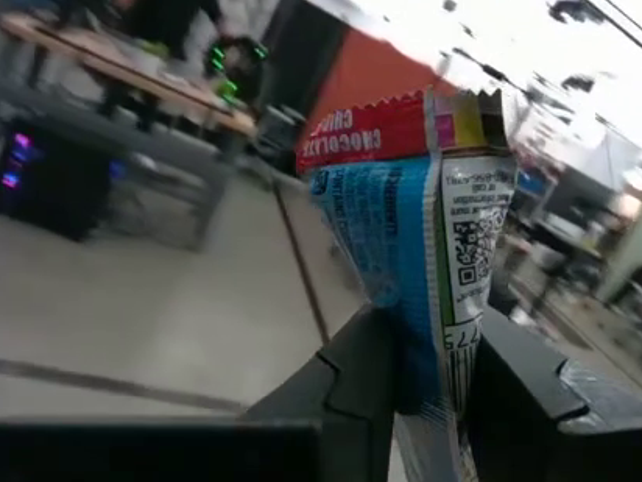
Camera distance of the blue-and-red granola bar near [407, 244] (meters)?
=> 0.08 meters
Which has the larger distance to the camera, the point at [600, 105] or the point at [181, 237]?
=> the point at [600, 105]
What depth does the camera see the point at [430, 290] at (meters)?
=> 0.08 meters
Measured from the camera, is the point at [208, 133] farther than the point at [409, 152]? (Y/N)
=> Y
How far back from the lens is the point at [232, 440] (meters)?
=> 0.04 meters
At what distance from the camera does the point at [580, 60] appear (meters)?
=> 4.42 meters
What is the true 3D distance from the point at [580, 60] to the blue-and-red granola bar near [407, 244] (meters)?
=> 5.25 meters
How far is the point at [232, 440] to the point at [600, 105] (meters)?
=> 5.41 meters
